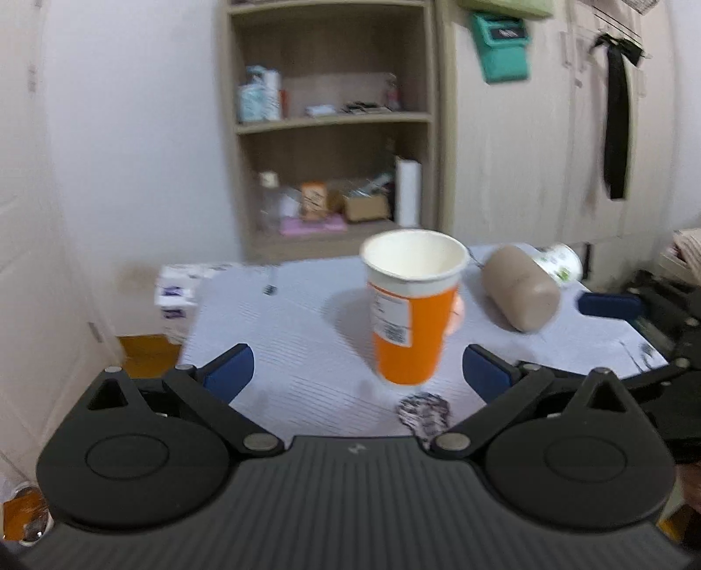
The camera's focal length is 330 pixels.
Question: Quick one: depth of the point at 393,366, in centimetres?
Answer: 28.0cm.

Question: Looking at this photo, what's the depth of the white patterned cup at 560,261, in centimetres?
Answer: 40.1cm.

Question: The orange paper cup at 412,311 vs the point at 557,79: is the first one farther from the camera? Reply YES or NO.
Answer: NO.

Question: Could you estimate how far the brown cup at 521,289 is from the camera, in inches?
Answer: 13.1in.

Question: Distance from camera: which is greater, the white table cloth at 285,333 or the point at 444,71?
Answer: The point at 444,71.

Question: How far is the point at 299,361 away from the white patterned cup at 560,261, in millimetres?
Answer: 377mm.

